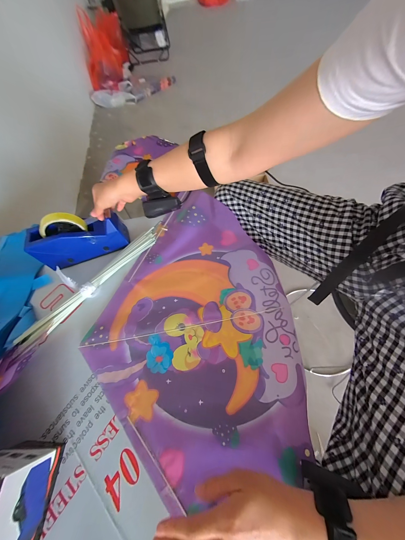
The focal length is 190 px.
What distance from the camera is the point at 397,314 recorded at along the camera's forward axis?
0.313 meters

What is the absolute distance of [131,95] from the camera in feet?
6.589

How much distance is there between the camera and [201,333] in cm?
38.5

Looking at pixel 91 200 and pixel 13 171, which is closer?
pixel 91 200

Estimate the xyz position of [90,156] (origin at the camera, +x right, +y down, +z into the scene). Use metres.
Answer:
(-0.967, -0.982, 1.620)

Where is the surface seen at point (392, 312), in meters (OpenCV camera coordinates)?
(0.322, 0.072, 0.317)

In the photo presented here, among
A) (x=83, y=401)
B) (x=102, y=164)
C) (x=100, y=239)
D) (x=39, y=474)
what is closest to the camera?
(x=39, y=474)

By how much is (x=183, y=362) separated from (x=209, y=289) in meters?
0.161

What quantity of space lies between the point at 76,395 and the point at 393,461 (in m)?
0.501

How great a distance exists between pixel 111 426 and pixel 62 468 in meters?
0.090

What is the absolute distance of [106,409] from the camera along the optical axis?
0.338 metres

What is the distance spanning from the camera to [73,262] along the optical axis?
0.481 meters

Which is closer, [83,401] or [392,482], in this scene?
[392,482]

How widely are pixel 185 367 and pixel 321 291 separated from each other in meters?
0.327

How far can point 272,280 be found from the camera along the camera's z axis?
0.422 meters

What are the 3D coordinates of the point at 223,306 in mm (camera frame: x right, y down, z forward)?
(45, 80, 408)

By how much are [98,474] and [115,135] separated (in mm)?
2239

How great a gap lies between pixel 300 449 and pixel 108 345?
1.265 ft

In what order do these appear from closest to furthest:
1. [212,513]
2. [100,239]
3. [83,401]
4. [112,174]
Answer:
1. [212,513]
2. [83,401]
3. [100,239]
4. [112,174]

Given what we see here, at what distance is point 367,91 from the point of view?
143 millimetres

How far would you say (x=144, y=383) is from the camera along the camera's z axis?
354 millimetres

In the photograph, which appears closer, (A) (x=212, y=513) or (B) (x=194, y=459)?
(A) (x=212, y=513)

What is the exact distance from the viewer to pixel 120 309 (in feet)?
1.389
